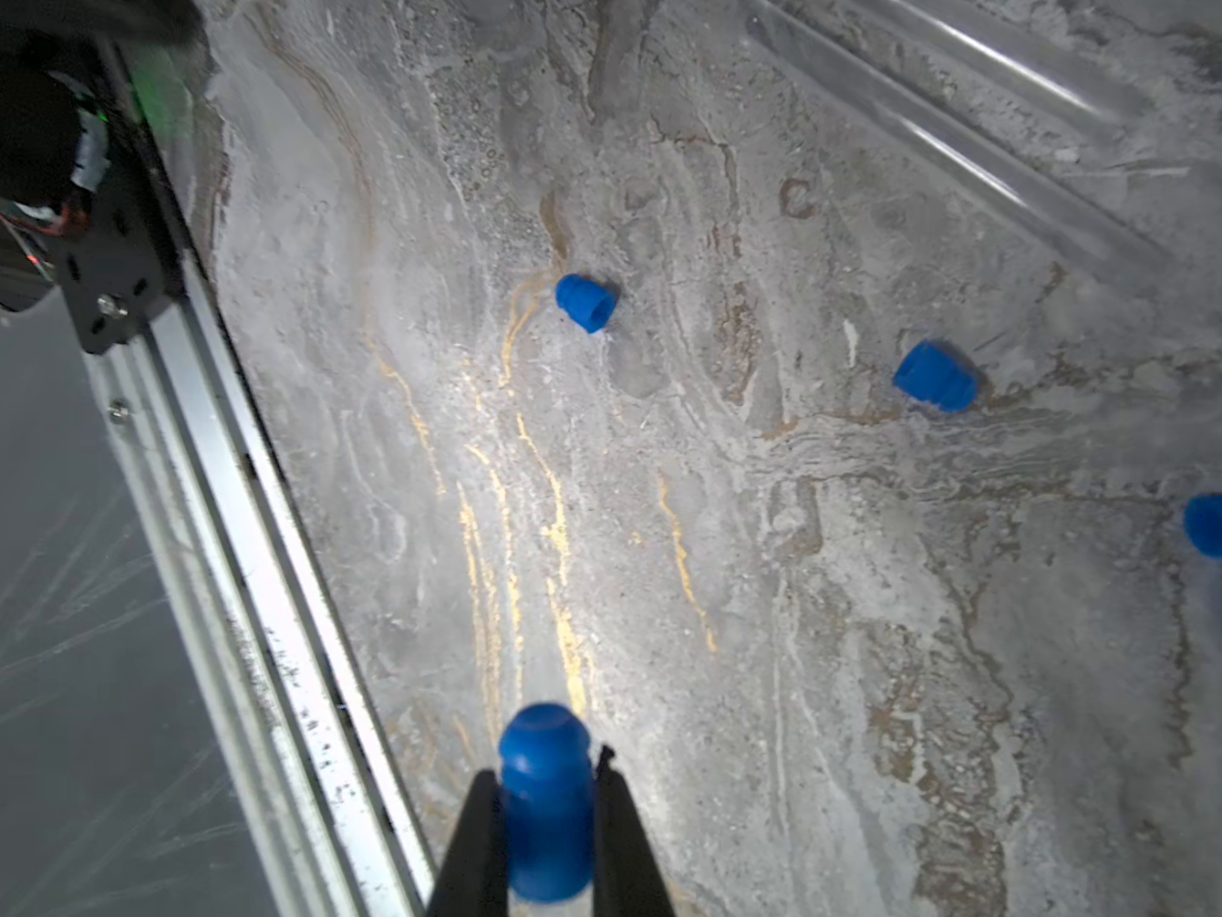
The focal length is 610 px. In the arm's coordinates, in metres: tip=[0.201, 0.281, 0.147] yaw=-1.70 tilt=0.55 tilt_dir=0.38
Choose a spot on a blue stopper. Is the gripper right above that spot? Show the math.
Blue stopper: at (545, 805)
Spot straight below the gripper: (570, 813)
Error right in the image ~ -0.001 m
Error up in the image ~ 0.006 m
Image right, in the arm's axes = (cos(yaw), sin(yaw)) = (cos(-1.70), sin(-1.70)) = (-0.129, -0.992)
Image up, in the arm's axes = (-sin(yaw), cos(yaw)) = (0.992, -0.129)
Move = error right * image right + error up * image up = -0.001 * (-0.129, -0.992) + 0.006 * (0.992, -0.129) = (0.006, 0.000) m
Goal = tip + move = (0.201, 0.281) + (0.006, 0.000) = (0.207, 0.281) m
Distance to move = sqrt(0.006**2 + 0.000**2) = 0.006 m
Lined up (within 0.02 m)? 0.006 < 0.02, so yes
